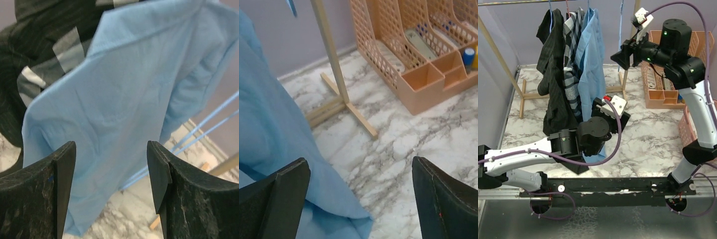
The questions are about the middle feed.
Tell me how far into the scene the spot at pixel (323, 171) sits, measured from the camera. approx. 39.0 centimetres
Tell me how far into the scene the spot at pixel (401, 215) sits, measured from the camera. approx. 46.4 centimetres
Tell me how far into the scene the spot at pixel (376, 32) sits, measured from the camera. approx. 76.7 centimetres
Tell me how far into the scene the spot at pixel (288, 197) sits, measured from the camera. approx. 11.0 centimetres
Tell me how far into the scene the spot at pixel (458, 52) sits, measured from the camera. approx. 58.9 centimetres
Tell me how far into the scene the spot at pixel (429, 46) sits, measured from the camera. approx. 68.1 centimetres
